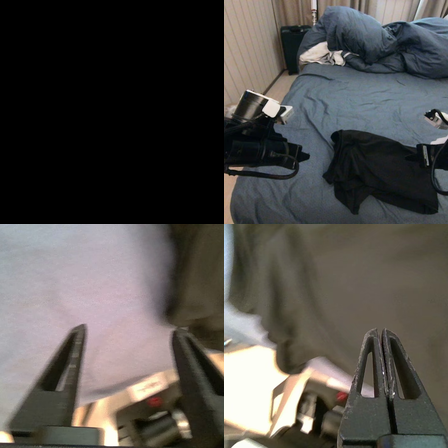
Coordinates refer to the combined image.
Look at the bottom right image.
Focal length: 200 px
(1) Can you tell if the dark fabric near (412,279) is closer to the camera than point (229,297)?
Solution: Yes
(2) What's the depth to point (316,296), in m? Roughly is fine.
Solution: 0.21 m from the camera.
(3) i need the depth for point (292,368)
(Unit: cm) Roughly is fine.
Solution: 26 cm from the camera.
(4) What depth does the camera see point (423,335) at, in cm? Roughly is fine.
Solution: Looks like 18 cm.
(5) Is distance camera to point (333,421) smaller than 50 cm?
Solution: No
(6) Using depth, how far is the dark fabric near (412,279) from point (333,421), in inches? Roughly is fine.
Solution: Close to 26 in.
